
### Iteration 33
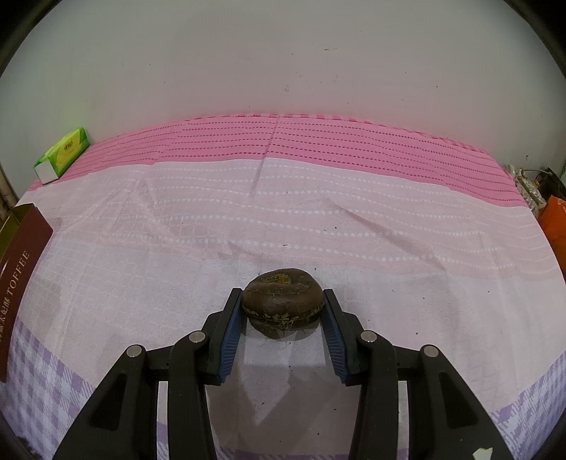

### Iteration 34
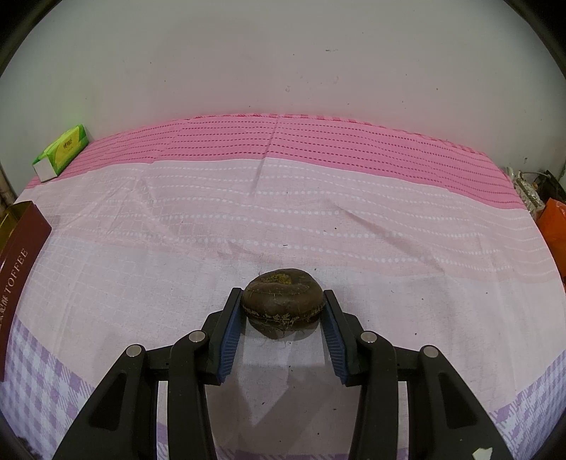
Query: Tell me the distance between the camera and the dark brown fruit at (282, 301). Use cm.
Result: 9.7 cm
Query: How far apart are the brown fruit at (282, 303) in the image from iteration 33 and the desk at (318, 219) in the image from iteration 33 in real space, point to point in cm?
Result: 8.7 cm
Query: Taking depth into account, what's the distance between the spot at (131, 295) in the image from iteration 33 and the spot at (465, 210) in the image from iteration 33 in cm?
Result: 33.1 cm
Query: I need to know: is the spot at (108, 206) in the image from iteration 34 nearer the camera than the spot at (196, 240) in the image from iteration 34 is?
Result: no
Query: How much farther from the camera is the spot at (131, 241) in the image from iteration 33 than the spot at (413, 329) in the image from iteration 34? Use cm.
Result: 4.4 cm
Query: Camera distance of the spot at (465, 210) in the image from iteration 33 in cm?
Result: 18.3 cm
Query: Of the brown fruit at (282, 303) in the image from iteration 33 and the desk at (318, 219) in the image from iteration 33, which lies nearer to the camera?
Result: the brown fruit
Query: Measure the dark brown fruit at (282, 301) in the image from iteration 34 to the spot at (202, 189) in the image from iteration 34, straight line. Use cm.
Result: 14.1 cm
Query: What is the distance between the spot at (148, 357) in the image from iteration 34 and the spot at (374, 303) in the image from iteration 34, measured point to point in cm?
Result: 12.5 cm
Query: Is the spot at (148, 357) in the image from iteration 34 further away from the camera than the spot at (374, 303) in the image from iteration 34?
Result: no
